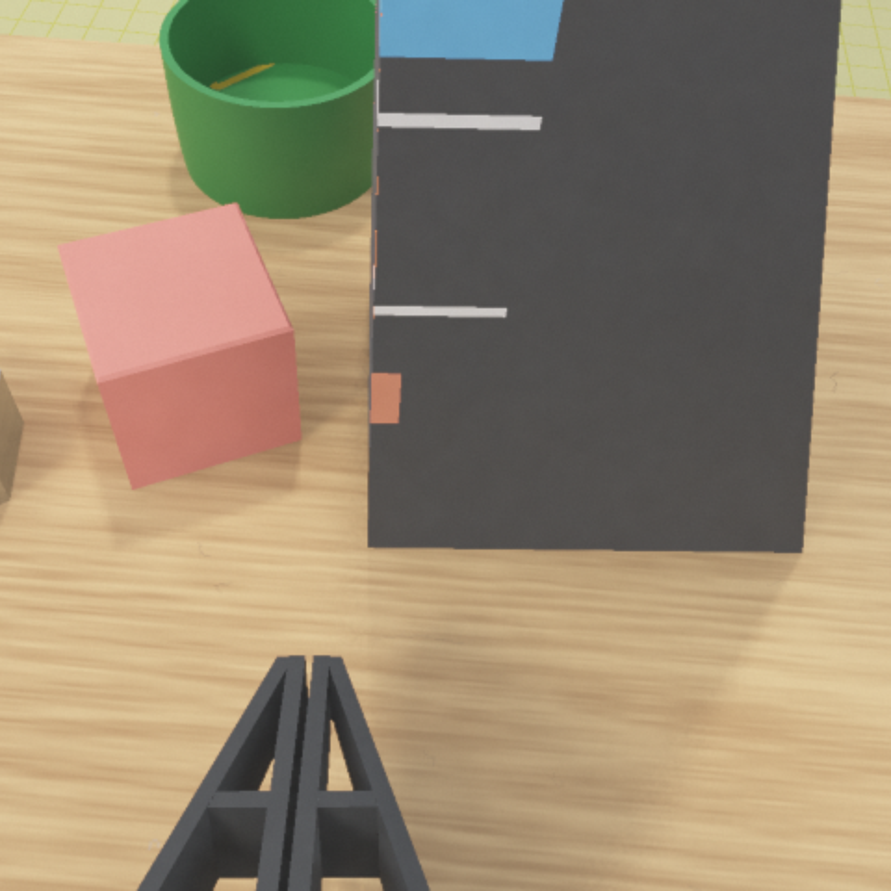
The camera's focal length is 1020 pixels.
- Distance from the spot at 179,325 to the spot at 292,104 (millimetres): 53
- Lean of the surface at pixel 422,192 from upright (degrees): 0
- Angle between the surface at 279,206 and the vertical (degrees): 5
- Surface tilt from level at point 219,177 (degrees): 86
